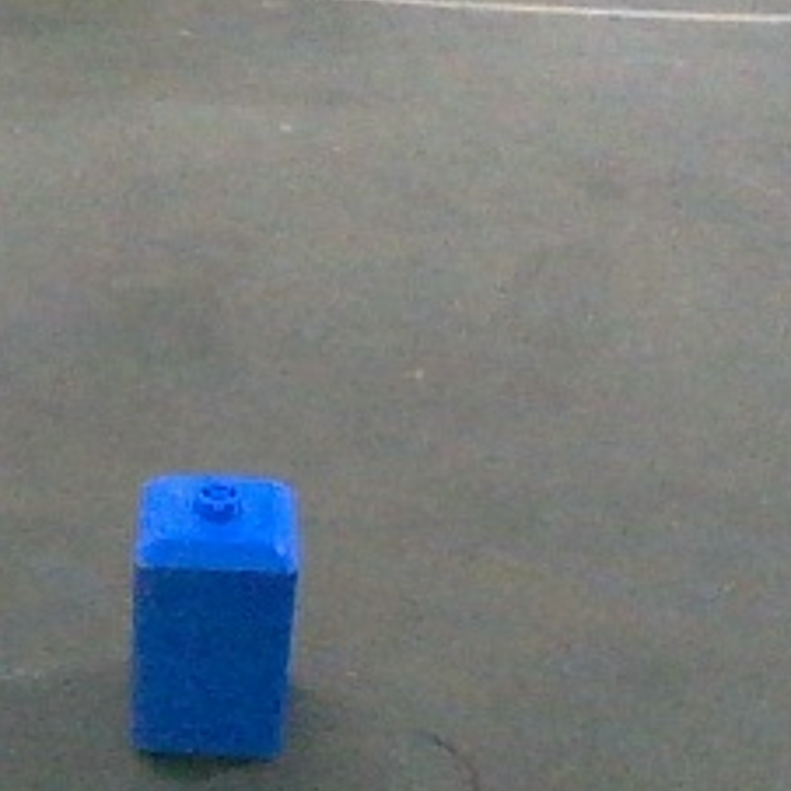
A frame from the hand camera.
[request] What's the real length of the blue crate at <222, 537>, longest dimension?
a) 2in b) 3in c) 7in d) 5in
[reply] b
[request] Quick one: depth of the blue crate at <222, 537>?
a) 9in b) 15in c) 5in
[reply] b
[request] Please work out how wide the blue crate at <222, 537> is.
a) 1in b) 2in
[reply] b
